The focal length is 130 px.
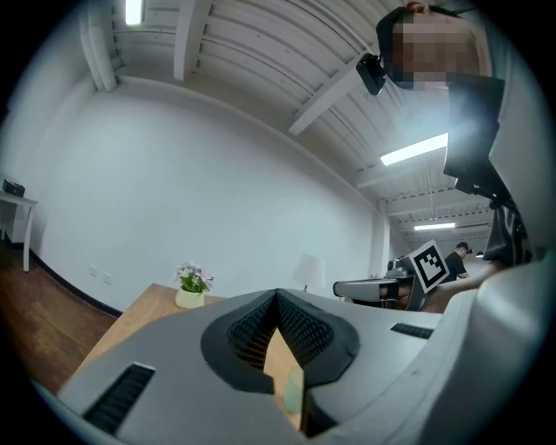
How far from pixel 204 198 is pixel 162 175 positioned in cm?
50.2

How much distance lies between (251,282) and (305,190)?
4.389ft

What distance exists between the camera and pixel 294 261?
1577mm

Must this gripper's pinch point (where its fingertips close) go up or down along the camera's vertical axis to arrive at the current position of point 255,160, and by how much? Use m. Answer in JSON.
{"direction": "up", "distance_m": 0.759}

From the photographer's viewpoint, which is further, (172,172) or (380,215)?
(380,215)

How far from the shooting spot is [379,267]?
2429 millimetres

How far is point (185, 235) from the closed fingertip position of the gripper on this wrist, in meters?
1.28

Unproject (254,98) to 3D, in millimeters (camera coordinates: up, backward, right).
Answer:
(1589, -1337, -283)

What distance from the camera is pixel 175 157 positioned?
107.8 cm

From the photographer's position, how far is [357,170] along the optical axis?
7.224ft

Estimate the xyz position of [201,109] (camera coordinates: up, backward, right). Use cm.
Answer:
(135.1, -118.0, -89.7)

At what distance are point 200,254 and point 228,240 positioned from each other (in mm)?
305

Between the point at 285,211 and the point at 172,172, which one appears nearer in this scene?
the point at 172,172

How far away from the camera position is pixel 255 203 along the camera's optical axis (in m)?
1.42

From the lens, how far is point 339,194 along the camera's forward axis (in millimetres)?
2123

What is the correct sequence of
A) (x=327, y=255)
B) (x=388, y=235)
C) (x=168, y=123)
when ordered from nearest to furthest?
(x=168, y=123) → (x=327, y=255) → (x=388, y=235)

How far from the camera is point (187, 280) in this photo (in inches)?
17.53

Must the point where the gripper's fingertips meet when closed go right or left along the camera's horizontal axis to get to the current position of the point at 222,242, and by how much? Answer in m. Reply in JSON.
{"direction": "left", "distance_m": 0.527}

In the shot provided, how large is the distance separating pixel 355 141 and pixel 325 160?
0.57 metres

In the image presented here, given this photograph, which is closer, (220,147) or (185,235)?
(185,235)

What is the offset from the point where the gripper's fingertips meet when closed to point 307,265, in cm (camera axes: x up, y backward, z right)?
(-20.8, -60.6, 17.1)

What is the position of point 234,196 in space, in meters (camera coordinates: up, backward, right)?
(0.241, -1.318, -0.433)

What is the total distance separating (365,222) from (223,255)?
279.6 centimetres

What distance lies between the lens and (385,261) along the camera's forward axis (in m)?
2.49

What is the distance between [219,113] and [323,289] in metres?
2.81

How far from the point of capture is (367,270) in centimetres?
247.0

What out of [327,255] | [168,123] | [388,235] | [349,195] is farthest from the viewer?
[388,235]
